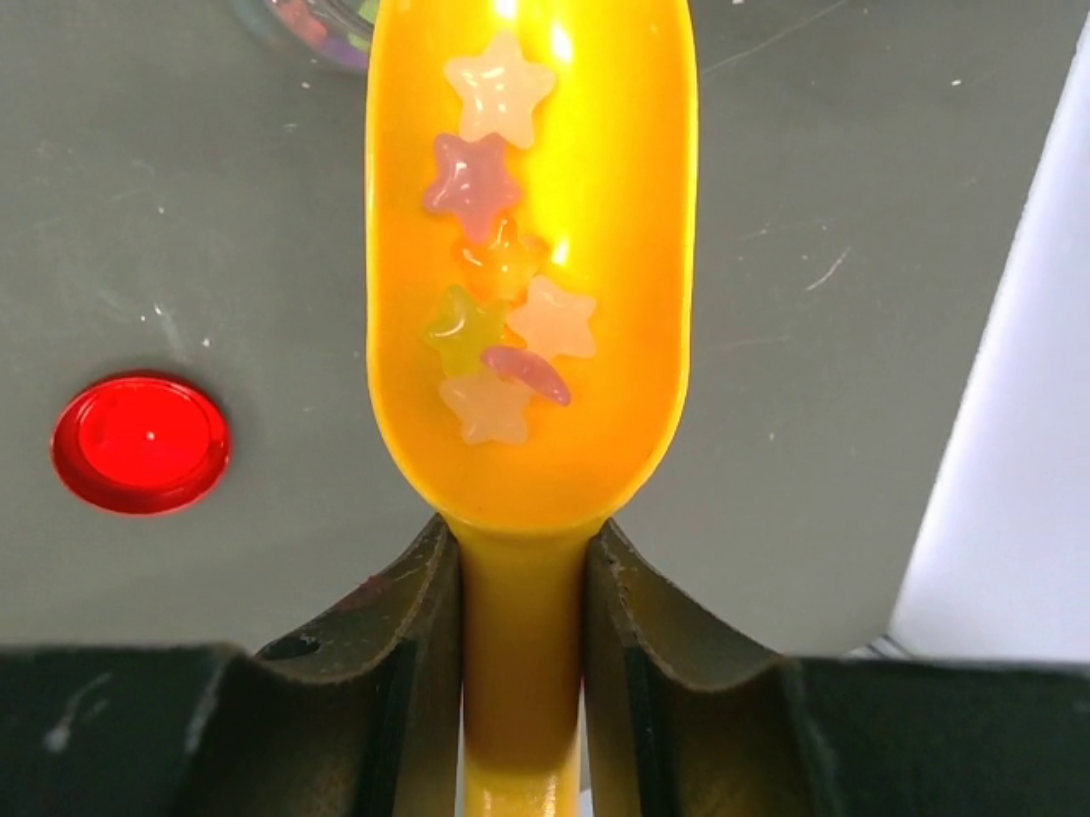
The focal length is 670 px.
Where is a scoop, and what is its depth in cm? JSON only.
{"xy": [607, 171], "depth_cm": 11.0}
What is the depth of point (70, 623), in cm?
30.5
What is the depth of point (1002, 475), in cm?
59.1
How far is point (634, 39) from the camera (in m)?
0.108
